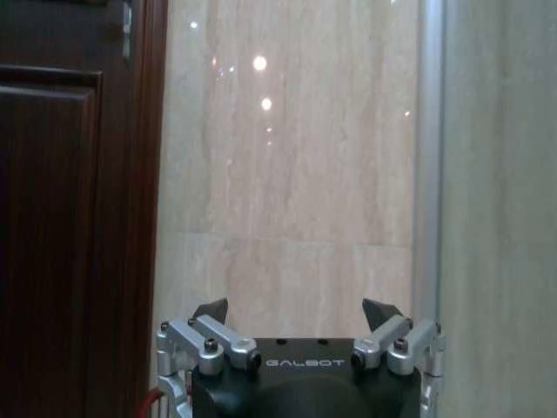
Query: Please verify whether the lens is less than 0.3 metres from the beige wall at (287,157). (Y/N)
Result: N
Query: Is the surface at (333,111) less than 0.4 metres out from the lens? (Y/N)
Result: N
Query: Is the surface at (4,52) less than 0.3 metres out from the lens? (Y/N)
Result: N
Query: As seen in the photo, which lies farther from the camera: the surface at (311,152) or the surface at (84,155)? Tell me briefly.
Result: The surface at (84,155) is further.
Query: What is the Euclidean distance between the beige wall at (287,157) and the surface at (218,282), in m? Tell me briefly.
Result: Roughly 0.217 metres in a straight line.
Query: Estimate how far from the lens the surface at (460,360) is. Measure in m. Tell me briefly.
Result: The surface at (460,360) sits about 0.515 metres away.
